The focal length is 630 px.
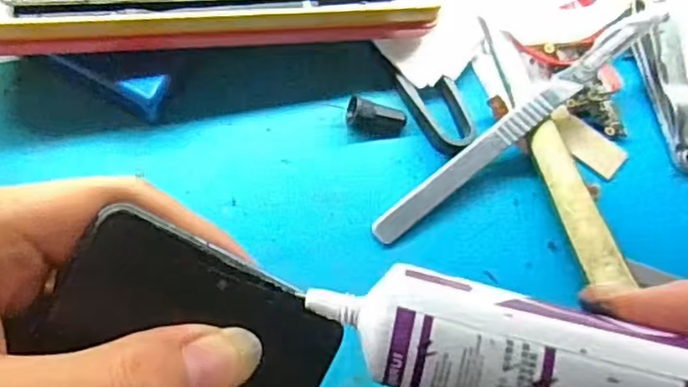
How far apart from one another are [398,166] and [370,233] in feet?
0.095

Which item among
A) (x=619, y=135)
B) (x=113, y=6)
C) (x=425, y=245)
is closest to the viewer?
(x=113, y=6)

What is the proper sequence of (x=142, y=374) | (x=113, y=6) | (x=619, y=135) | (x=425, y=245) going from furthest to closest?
(x=619, y=135), (x=425, y=245), (x=113, y=6), (x=142, y=374)

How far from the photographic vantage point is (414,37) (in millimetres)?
250

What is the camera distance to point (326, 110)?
246mm

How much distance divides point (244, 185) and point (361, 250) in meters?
0.048

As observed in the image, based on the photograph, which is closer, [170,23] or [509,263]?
[170,23]

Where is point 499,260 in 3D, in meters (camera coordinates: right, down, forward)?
(0.053, 0.023, 0.245)

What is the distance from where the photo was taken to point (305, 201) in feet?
0.772

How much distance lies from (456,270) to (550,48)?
0.334 feet

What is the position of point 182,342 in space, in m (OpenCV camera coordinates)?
(-0.040, 0.036, 0.153)

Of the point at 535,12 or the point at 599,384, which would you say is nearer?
the point at 599,384

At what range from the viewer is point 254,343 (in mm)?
163

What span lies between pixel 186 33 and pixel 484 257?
0.134 meters

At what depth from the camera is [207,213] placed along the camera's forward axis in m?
0.226

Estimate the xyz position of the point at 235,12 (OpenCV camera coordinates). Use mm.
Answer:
(-40, -67, 226)

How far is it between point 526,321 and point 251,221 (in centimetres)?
10.7

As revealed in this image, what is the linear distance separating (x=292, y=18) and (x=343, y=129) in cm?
4.6

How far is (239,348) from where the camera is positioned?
160mm

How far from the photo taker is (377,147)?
0.246 m

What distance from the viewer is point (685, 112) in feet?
0.895

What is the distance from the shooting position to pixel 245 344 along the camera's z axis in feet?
0.528

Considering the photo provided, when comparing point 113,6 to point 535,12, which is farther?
point 535,12
